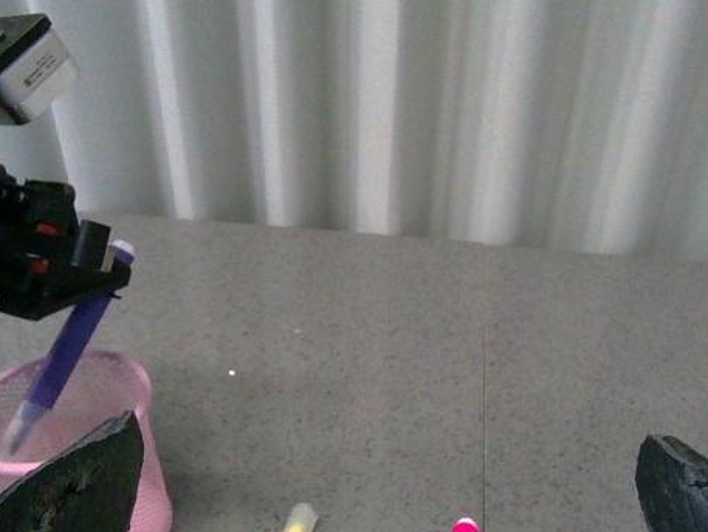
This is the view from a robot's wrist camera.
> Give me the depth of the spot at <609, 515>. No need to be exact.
357 mm.
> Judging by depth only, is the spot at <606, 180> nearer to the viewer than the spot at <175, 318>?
No.
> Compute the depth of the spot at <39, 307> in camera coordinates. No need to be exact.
261 mm.
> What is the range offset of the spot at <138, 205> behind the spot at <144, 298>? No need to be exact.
202 mm.
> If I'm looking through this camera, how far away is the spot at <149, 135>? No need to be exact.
740 mm.
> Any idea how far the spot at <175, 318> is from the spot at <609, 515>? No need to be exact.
374 mm.
